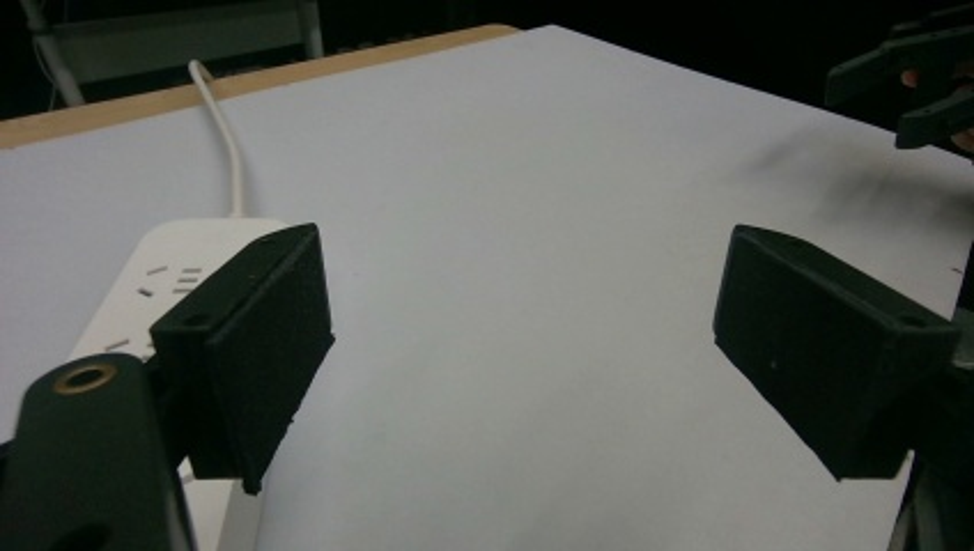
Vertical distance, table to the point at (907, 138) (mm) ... 73
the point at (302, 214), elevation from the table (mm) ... 0
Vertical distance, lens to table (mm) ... 182
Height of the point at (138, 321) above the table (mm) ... 34
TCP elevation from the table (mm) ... 109
